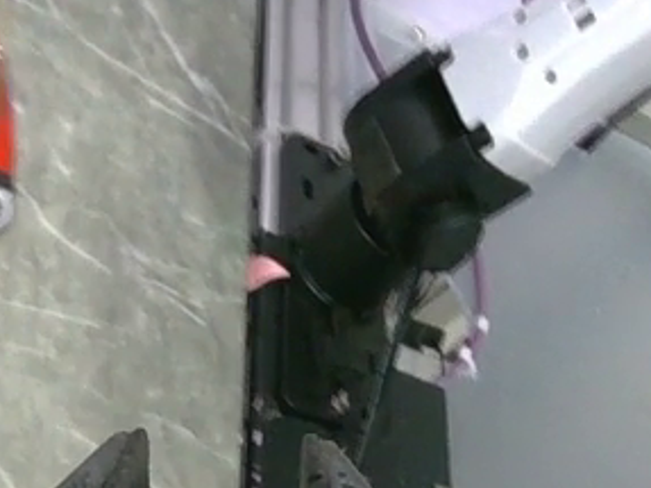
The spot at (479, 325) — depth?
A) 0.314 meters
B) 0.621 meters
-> B
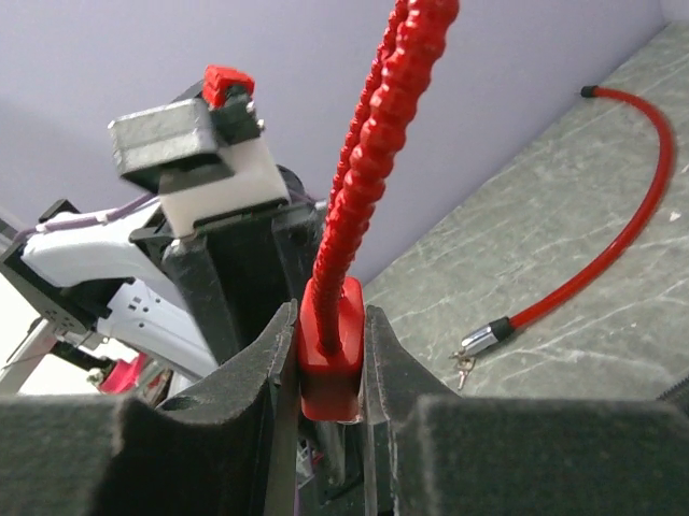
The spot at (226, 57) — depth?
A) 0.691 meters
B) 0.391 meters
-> A
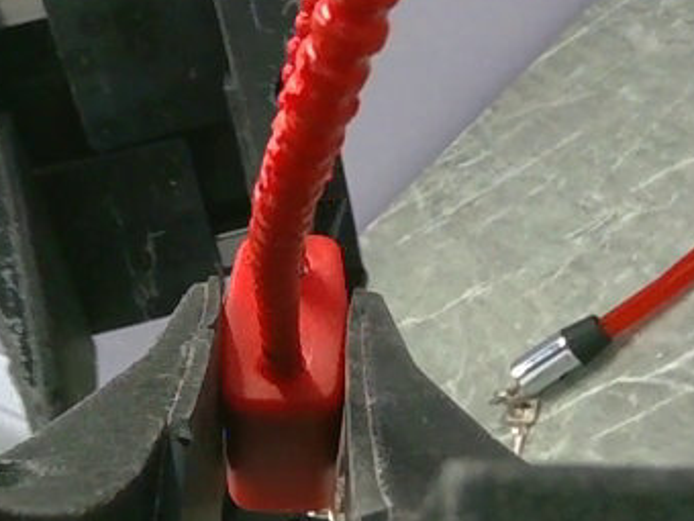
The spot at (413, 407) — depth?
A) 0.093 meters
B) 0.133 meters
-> A
